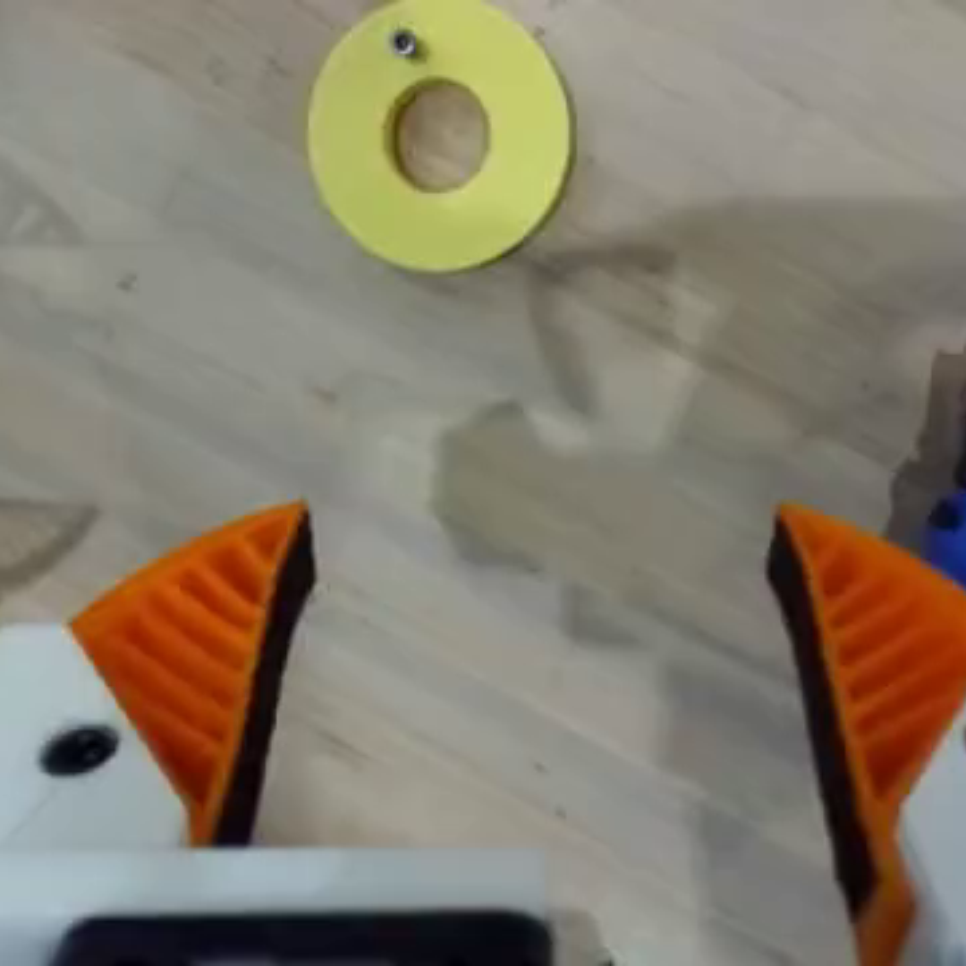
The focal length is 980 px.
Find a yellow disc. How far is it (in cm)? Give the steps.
Pixel: (427, 229)
Edges: (309, 135), (570, 135)
Size in the image = 570 - 309 = 261 px
Physical size ≈ 8.9 cm
Distance from the camera = focal length * physical size / size in the image = 980 * 8.9 / 261 = 33.4 cm
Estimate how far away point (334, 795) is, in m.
0.41
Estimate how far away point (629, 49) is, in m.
0.33
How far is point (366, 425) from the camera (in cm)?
37.2
